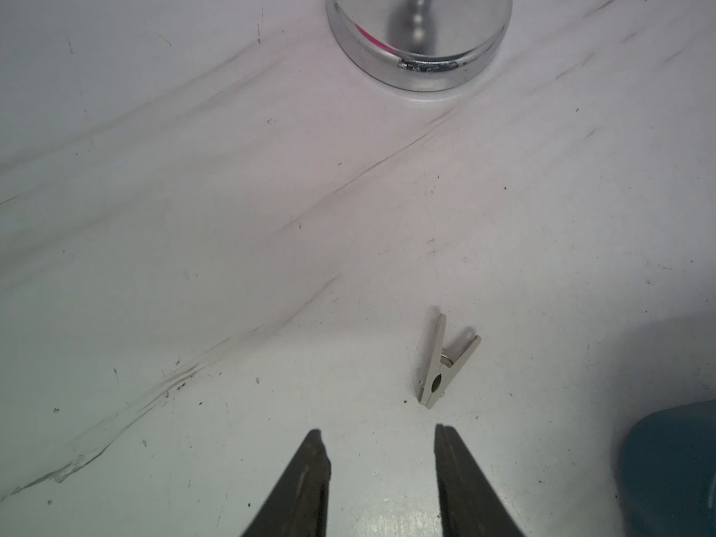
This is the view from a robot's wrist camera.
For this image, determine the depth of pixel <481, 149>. 8.9 in.
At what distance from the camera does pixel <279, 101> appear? 8.9 in.
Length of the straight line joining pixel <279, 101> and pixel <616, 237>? 10.7 in.
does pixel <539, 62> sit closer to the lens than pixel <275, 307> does No.
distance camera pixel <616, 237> 8.7 in.
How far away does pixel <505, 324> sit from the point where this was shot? 8.1 in.
